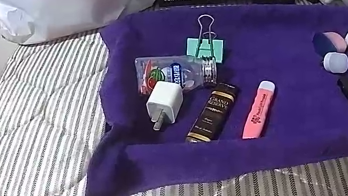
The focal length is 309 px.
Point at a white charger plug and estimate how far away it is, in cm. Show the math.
Position in the image: (163, 104)
Opposite edges: (155, 125), (172, 82)
Size in the image = √((172 - 155)² + (125 - 82)²) = 46 px
Real size ≈ 4.4 cm
Depth = focal length · real size / size in the image = 309 · 4.4 / 46 = 29.6 cm
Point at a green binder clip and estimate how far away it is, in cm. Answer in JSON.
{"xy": [206, 46], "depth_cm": 34.4}
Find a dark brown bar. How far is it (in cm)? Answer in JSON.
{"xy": [213, 111], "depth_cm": 29.0}
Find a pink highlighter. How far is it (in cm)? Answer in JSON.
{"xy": [258, 108], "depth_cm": 28.8}
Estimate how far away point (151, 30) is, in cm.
36.6
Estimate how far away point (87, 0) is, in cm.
35.5
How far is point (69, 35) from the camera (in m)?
0.42
